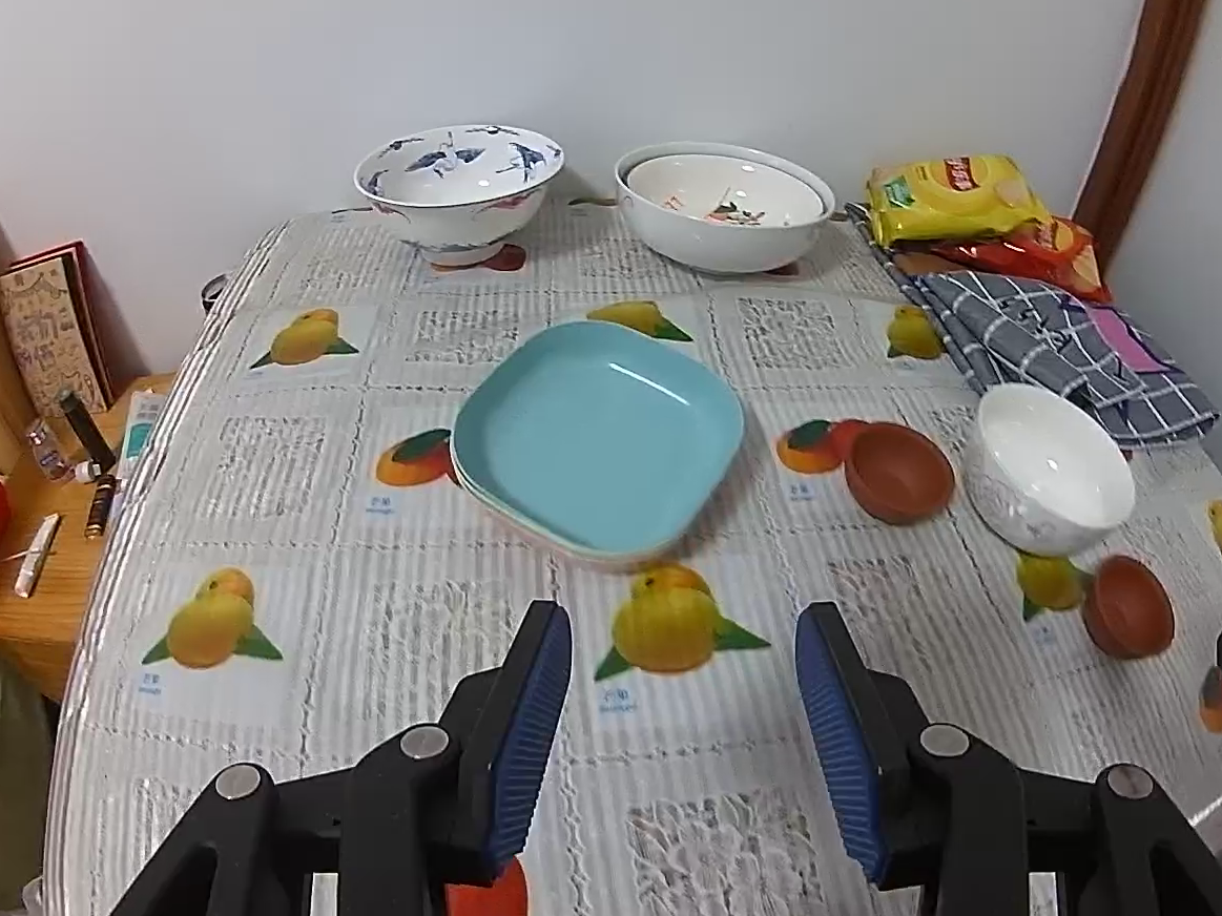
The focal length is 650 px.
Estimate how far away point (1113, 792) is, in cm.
6.2
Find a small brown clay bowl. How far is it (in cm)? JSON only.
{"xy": [901, 476], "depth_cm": 39.2}
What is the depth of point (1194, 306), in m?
0.585
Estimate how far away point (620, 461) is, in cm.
36.6
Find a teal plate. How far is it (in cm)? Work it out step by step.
Position in the image: (597, 433)
Edge pixels: (491, 372), (708, 498)
Span in the image = √((708 - 491)² + (498 - 372)²) = 251 px
Real span ≈ 14.4 cm
Depth = focal length × real span / span in the image = 650 × 14.4 / 251 = 37.3 cm
